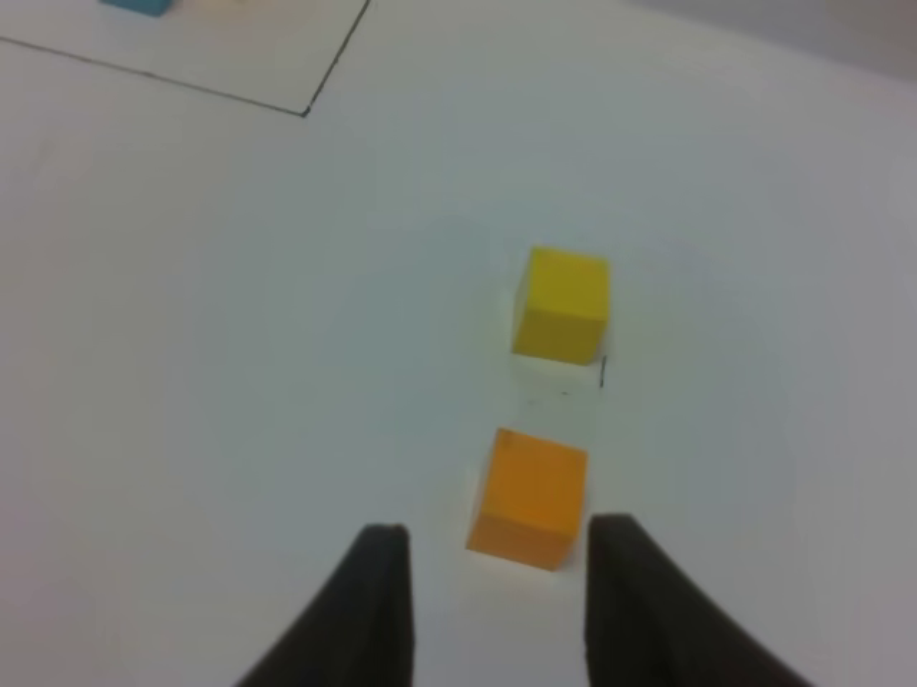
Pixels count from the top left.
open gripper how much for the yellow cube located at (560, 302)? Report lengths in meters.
0.045 m.
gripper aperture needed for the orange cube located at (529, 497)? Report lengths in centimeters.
4.1 cm.
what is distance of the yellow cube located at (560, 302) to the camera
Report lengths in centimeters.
41.8 cm.
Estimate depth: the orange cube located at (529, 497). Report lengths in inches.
14.0 in.
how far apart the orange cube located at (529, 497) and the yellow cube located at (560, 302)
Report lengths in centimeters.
10.6 cm.
